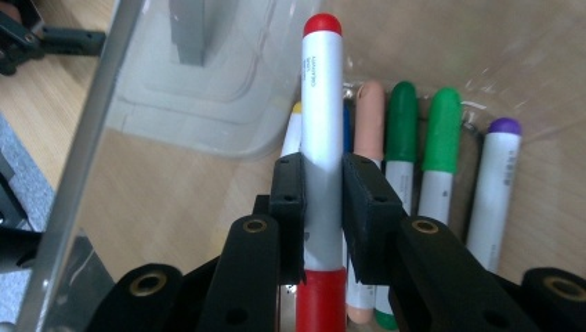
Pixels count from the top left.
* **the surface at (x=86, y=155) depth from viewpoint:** 3.2 in
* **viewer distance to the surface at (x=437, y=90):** 7.2 in
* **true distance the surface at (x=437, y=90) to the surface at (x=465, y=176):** 2.1 in
